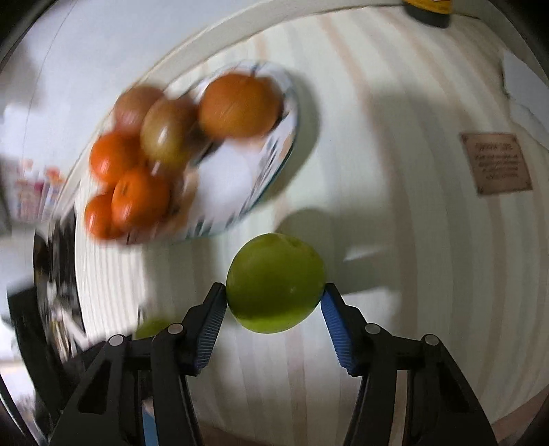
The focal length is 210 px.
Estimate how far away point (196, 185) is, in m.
0.19
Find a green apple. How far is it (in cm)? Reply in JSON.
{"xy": [275, 278], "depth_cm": 9.7}
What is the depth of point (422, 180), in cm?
11.8
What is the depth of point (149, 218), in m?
0.17
